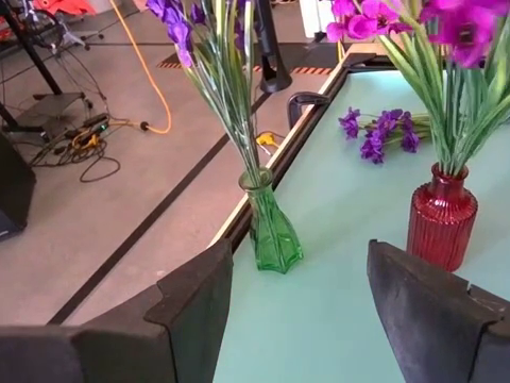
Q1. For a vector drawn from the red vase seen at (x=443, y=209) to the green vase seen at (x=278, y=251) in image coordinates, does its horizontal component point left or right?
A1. Left.

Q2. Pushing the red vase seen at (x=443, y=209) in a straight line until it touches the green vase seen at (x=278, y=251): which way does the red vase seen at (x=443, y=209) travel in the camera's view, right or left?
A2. Left.

